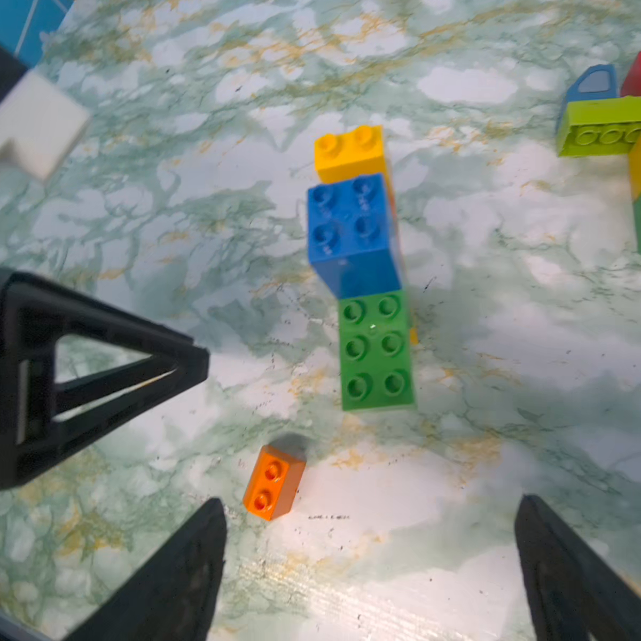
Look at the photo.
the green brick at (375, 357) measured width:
3.1 centimeters
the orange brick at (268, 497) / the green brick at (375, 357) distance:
11.9 centimeters
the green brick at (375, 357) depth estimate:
15.5 centimeters
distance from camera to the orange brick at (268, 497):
21.2 centimeters
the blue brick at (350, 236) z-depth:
13.4 centimeters
